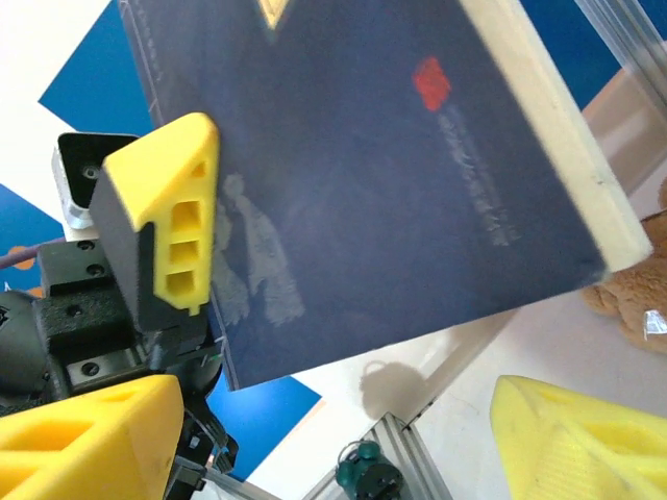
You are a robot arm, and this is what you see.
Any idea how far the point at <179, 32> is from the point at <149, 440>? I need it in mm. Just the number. 128
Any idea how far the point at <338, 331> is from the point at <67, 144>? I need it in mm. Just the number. 170
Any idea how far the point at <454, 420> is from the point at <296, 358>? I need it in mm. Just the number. 611
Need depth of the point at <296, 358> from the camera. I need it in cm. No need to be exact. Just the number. 12
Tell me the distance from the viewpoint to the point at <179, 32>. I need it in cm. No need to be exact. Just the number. 14
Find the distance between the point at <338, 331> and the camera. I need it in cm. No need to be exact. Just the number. 10
